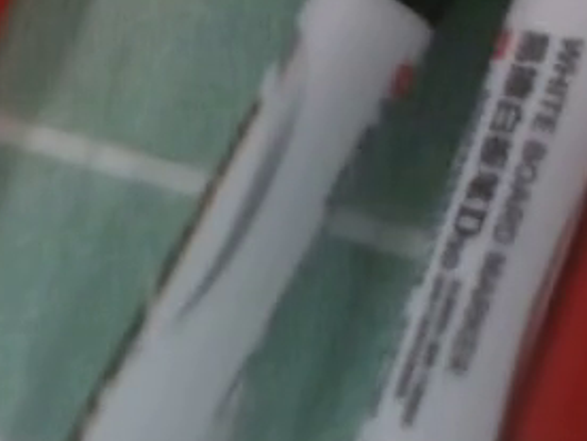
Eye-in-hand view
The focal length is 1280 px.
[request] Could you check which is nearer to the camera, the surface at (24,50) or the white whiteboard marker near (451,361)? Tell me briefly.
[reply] the white whiteboard marker near (451,361)
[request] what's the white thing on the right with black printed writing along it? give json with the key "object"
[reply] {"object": "whiteboard marker"}
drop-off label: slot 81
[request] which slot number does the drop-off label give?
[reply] slot 81
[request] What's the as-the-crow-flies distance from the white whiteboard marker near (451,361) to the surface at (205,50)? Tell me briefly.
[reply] approx 54 mm
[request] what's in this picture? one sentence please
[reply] a blurry close-up of two white marker pens lying on a green surface with a pale line across it and some red at the edges.
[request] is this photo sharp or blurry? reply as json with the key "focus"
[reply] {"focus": "blurry"}
